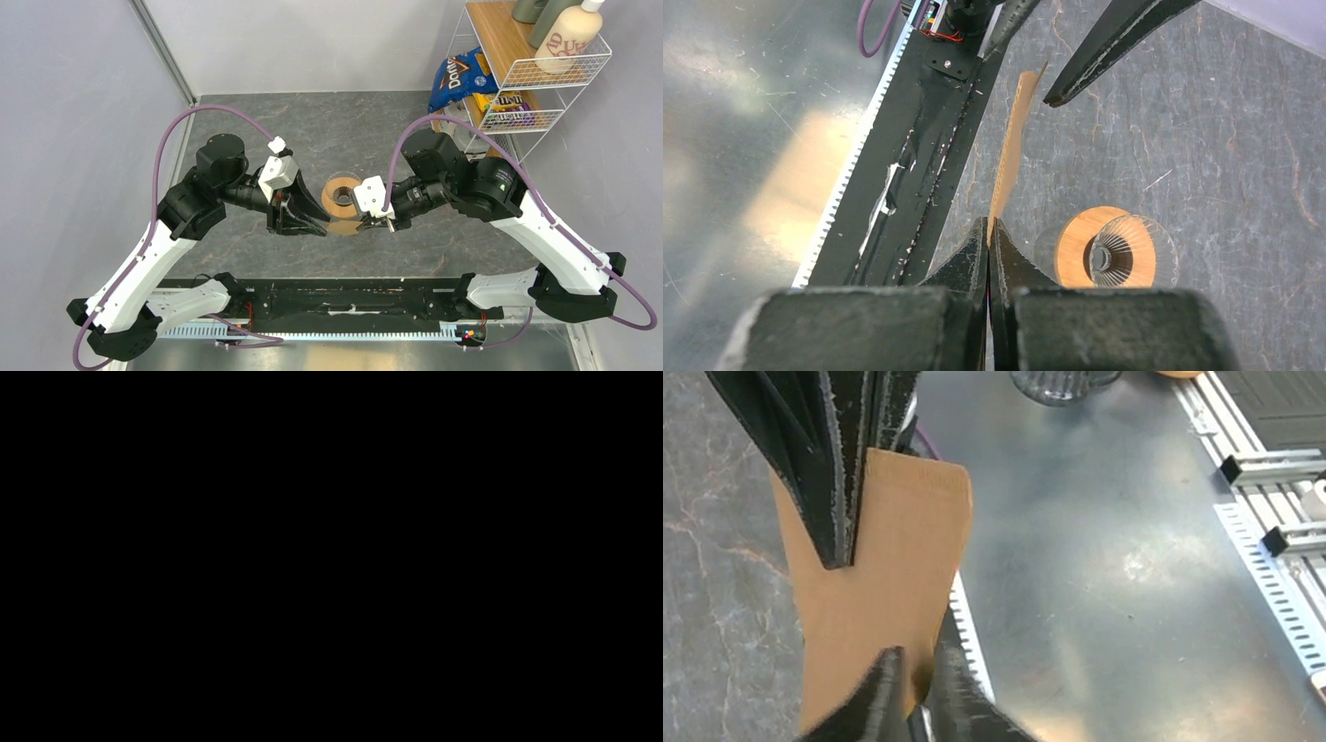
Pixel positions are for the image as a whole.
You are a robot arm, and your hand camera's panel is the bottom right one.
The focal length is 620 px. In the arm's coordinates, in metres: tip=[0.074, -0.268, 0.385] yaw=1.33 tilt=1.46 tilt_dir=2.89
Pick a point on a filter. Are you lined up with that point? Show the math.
Filter: pixel (882, 567)
Spot straight below the gripper: (919, 659)
Offset right in the picture ≈ -0.010 m
Offset up in the picture ≈ 0.031 m
Picture right, in the arm's axes = (cos(yaw), sin(yaw)) = (cos(1.33), sin(1.33)) = (0.238, 0.971)
Picture up, in the arm's axes = (-sin(yaw), cos(yaw)) = (-0.971, 0.238)
Move = offset right · picture right + offset up · picture up = -0.010 · (0.238, 0.971) + 0.031 · (-0.971, 0.238) = (-0.032, -0.002) m
Target = tip + move = (0.074, -0.268) + (-0.032, -0.002) = (0.042, -0.270) m
Distance to move = √((-0.032)² + (-0.002)²) = 0.032 m
Lined up (within 0.02 m)? 0.032 ≥ 0.02, so no
